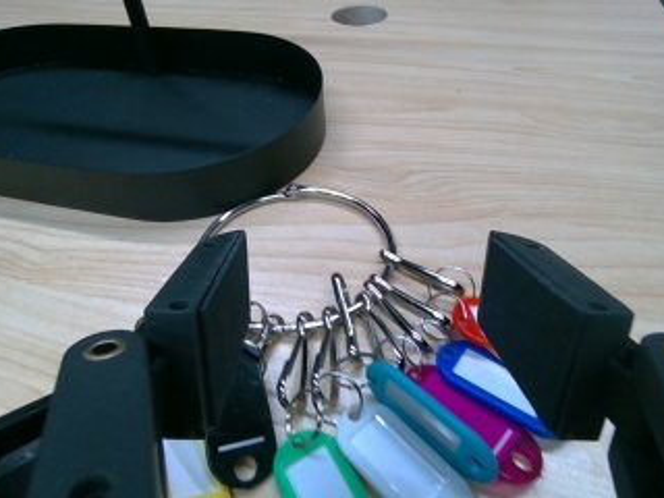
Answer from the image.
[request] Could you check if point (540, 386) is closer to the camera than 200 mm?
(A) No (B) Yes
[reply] B
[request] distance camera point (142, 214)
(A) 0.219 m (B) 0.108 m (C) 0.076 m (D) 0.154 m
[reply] A
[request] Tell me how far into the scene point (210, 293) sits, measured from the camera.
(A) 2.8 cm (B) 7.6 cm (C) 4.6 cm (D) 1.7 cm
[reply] B
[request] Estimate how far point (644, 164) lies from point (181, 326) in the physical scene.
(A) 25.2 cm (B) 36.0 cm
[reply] A
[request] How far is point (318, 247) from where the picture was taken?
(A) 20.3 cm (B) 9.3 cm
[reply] A
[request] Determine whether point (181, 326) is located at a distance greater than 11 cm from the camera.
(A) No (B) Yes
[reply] A
